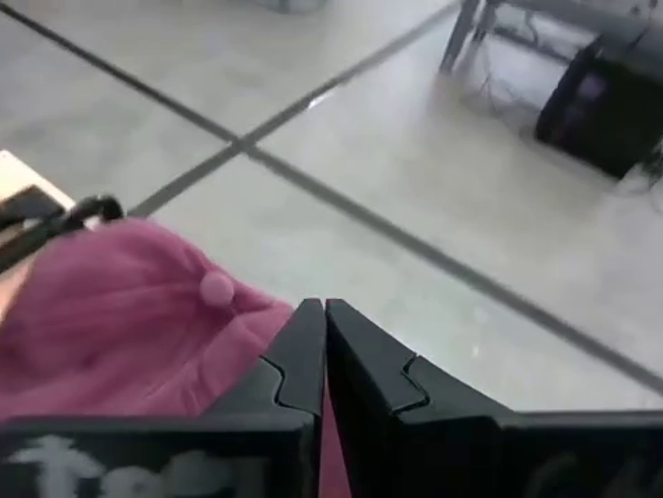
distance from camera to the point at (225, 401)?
60 millimeters, roughly.

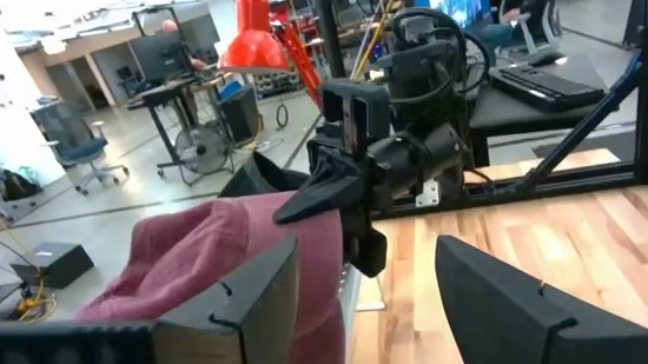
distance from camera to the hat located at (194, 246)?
292 millimeters, roughly.

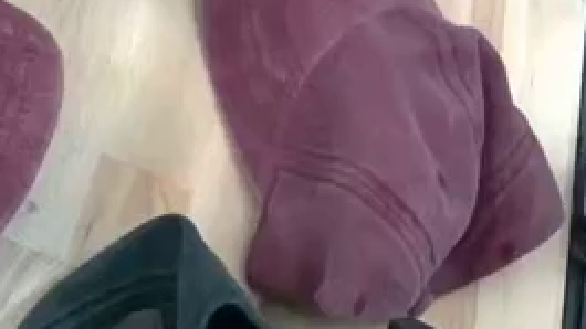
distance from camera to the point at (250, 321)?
225 millimeters, roughly.

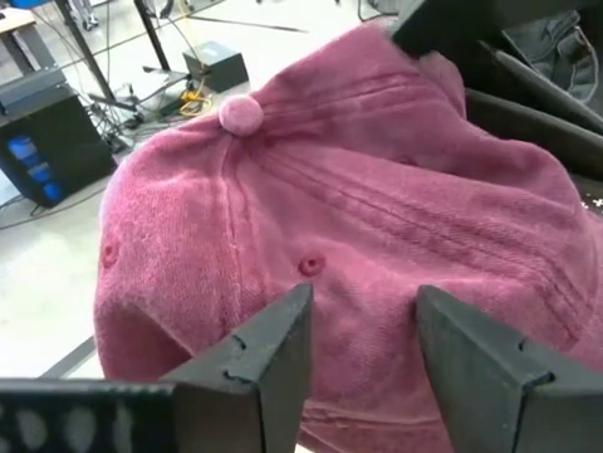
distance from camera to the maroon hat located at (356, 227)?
132 millimeters, roughly.

